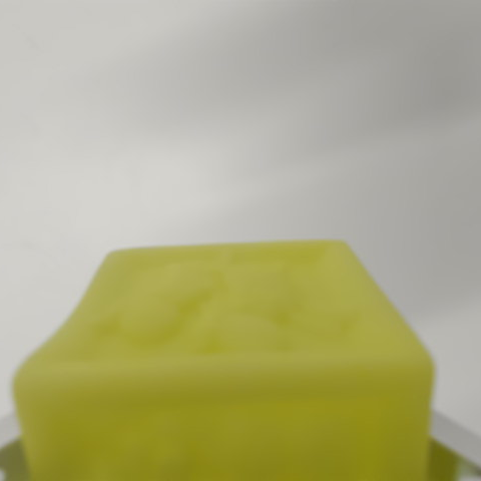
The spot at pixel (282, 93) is 0.0cm above the work surface.
